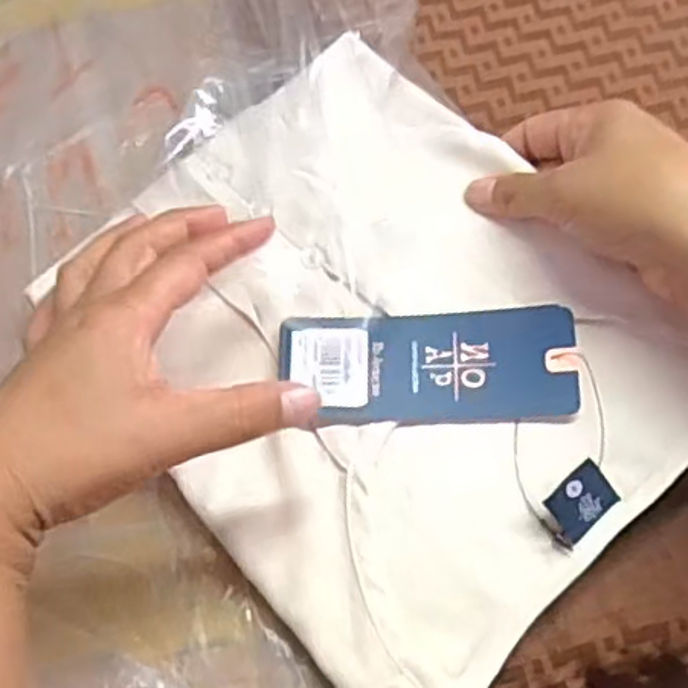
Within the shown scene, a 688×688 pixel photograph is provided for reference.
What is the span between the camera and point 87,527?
377mm

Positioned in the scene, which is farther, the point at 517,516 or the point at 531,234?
the point at 531,234

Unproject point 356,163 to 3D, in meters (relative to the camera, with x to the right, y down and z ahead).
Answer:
(0.006, -0.082, 0.404)

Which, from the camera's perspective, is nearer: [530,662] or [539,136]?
[530,662]

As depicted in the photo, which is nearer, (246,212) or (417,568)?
(417,568)

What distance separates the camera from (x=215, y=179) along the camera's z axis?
41.9 cm

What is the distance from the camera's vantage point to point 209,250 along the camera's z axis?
1.053 ft

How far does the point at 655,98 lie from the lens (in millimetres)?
472

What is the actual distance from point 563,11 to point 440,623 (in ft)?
1.149

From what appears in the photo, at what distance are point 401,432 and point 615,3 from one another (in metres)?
0.297

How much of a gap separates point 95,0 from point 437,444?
1.147ft

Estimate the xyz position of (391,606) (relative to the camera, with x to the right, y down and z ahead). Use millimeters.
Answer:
(18, 100, 333)

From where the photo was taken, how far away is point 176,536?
37.9 cm

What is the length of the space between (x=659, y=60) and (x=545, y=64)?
62mm

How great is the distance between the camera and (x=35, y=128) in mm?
486

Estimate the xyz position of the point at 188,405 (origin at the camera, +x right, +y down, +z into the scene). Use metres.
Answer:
(-0.050, 0.020, 0.285)

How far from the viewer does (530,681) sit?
33.9 cm

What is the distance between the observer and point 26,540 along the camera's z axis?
26.7cm

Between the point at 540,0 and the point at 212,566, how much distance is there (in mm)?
361

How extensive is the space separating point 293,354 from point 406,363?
48mm

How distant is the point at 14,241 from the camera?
458mm
